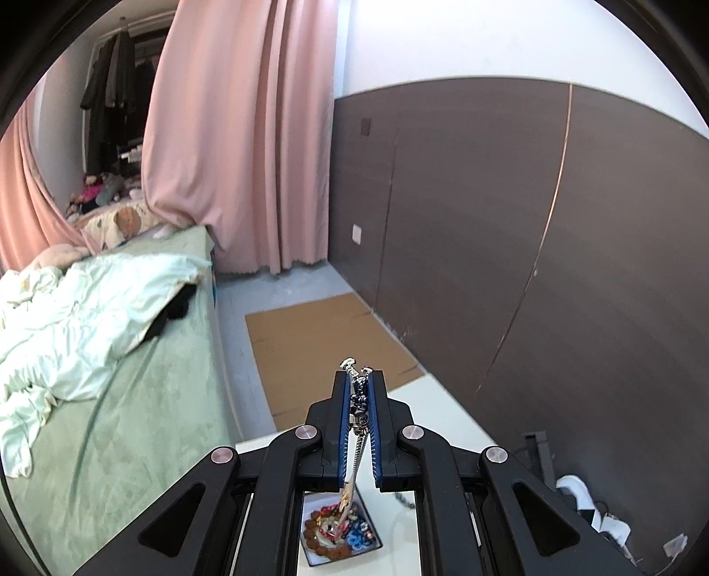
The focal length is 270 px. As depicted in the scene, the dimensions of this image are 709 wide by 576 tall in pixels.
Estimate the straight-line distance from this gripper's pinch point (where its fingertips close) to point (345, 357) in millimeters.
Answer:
1144

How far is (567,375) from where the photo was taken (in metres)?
0.58

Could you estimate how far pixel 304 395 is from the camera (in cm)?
105.5

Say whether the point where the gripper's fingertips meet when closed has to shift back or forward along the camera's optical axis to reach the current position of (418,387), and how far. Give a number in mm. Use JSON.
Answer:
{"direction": "forward", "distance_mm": 438}

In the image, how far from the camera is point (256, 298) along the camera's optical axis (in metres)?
1.59

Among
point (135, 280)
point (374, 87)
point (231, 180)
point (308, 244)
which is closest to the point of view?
point (135, 280)

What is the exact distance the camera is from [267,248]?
1.65 metres

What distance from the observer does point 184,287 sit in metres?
0.74

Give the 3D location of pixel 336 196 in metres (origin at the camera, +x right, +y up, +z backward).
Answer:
(-0.136, 0.724, -1.670)

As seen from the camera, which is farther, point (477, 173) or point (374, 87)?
point (374, 87)

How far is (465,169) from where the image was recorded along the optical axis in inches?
30.25

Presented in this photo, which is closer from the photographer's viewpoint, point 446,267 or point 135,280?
point 135,280

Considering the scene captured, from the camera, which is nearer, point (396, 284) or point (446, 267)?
point (446, 267)

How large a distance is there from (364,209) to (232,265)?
905mm

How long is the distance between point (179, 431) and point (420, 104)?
1.27 meters

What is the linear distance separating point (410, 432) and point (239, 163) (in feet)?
5.23

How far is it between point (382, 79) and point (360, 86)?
236 millimetres

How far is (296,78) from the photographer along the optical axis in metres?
1.10

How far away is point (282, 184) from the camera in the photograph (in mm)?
1456

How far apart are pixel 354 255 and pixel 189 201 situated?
1033mm

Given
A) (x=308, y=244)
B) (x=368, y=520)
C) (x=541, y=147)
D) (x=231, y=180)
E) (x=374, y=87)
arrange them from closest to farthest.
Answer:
(x=368, y=520) → (x=541, y=147) → (x=374, y=87) → (x=231, y=180) → (x=308, y=244)

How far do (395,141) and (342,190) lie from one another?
1.961ft

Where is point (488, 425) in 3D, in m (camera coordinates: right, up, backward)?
(0.503, -0.449, -0.892)

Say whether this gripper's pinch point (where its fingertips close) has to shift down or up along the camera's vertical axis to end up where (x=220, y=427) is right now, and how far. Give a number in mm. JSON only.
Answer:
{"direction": "down", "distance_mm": 200}

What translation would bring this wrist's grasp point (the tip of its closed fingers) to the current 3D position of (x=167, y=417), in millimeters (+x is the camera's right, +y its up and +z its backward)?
(-395, -193, -304)

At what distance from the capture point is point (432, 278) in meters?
1.05

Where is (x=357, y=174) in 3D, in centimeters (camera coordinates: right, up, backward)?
(0.2, 73.3, -137.3)
